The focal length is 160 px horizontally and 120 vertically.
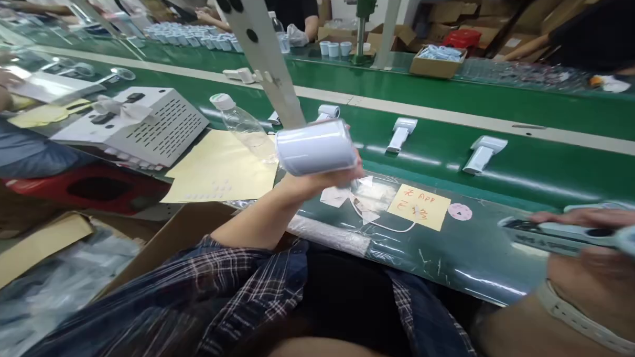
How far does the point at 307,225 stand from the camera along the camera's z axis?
37.1cm

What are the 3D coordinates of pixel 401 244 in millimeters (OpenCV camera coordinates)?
(176, 183, 317)

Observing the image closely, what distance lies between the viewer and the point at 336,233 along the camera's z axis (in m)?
0.347

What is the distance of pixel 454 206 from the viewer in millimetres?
338

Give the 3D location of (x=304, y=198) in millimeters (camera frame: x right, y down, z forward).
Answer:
(-14, 31, 195)

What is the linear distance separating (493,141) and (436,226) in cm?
35.3

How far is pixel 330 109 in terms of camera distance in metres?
0.540

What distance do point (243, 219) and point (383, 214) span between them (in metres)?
0.276

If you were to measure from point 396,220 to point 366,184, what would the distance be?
0.128 m

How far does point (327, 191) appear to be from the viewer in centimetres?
40.6

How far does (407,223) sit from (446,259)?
112 mm

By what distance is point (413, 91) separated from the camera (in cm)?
92.8

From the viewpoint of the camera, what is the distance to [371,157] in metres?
0.458

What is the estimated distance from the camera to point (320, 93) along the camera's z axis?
618 millimetres

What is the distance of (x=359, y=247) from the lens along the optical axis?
0.325 meters

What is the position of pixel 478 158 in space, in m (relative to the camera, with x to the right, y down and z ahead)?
(0.421, -0.069, 0.372)

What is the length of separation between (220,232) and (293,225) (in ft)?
0.482
